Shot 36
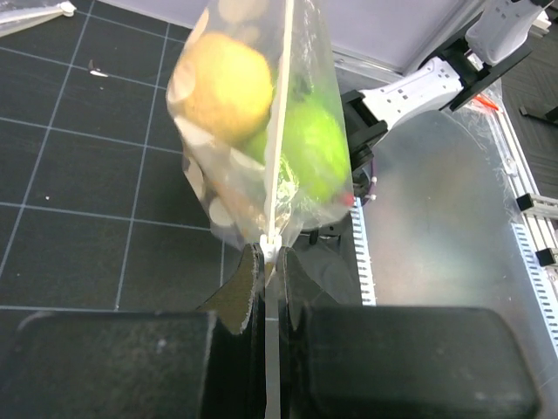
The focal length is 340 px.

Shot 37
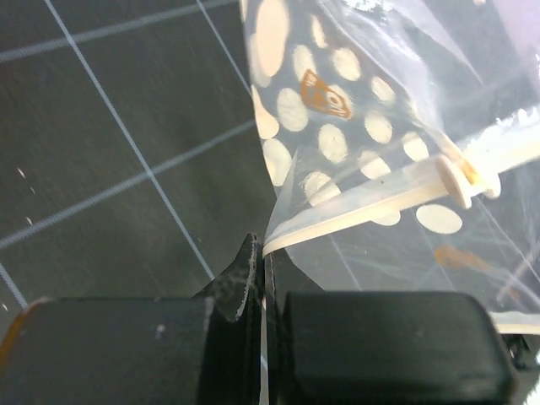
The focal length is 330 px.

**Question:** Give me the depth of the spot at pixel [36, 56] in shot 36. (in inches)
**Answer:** 17.1 inches

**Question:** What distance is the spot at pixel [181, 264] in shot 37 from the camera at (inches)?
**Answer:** 9.4 inches

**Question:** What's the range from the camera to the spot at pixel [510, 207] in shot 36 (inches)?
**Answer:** 26.4 inches

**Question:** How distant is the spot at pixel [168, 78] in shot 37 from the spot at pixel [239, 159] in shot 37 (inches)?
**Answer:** 3.3 inches

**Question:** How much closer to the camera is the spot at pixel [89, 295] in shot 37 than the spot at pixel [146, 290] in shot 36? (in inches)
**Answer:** 6.2 inches

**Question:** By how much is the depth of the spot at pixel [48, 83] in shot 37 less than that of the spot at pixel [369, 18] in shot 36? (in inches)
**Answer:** 15.7 inches

